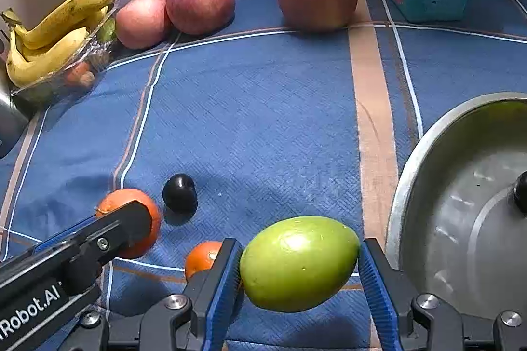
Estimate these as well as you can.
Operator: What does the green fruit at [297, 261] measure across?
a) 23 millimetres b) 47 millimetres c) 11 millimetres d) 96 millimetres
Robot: b)
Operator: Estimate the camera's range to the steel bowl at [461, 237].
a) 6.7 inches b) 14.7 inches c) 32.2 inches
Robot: a)
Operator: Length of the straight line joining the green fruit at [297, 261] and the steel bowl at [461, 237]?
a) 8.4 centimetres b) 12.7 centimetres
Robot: b)
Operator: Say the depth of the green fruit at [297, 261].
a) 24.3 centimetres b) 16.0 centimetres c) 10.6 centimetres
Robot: c)
